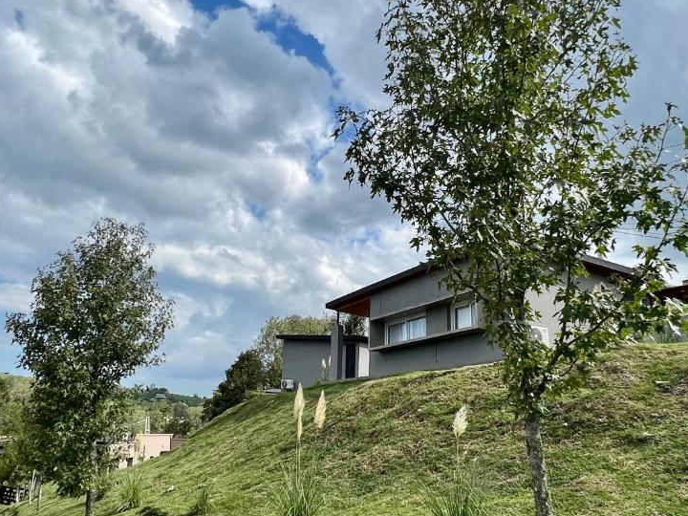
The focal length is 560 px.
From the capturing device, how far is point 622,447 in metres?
10.1

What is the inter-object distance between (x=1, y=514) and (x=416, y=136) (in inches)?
1606

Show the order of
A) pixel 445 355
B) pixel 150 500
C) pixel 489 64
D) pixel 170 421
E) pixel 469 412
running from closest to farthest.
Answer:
pixel 489 64 → pixel 469 412 → pixel 150 500 → pixel 445 355 → pixel 170 421

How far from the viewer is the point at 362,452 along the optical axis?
14138mm

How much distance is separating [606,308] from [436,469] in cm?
762

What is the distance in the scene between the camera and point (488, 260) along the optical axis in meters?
5.56

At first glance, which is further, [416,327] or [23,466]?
[416,327]

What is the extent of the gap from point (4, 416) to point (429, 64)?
39883 millimetres

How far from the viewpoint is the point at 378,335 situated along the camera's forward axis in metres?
30.3

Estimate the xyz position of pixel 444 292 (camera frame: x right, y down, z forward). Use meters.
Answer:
(4.46, 1.51, 24.78)

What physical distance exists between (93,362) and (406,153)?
1201 cm

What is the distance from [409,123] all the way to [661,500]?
20.8ft

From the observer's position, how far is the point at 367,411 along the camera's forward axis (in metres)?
17.2

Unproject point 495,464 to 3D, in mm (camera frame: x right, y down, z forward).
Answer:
(2926, 3976, 10964)

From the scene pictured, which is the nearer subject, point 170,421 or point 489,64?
point 489,64

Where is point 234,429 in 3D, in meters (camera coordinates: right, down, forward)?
(-4.79, 7.48, 24.92)

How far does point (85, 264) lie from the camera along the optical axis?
15.7m

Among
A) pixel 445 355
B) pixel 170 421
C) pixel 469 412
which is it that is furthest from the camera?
pixel 170 421

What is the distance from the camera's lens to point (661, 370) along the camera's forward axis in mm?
13080

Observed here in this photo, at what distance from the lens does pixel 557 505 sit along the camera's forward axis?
859 cm

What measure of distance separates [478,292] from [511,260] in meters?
0.61

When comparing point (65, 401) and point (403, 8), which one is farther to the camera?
point (65, 401)

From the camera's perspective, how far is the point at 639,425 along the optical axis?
10.8 m
